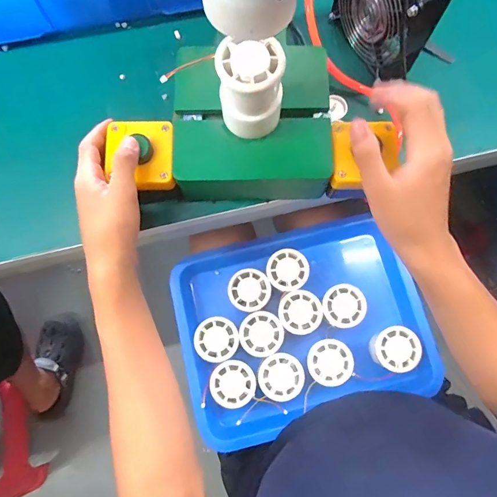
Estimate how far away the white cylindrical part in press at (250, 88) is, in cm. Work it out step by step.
Endpoints: (250, 39), (250, 139)
Real size ≈ 9.2 cm
Apparent size = 139 - 39 = 100 px
Focal length ≈ 380 px
Depth = focal length × real size / apparent size = 380 × 9.2 / 100 = 35.0 cm
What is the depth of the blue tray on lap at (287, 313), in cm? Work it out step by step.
Endpoints: (182, 360), (419, 294)
Real size ≈ 33.9 cm
Apparent size = √((419 - 182)² + (360 - 294)²) = 246 px
Depth = focal length × real size / apparent size = 380 × 33.9 / 246 = 52.4 cm
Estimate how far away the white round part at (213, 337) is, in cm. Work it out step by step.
Endpoints: (216, 316), (216, 363)
Real size ≈ 6.3 cm
Apparent size = 363 - 316 = 47 px
Depth = focal length × real size / apparent size = 380 × 6.3 / 47 = 50.9 cm
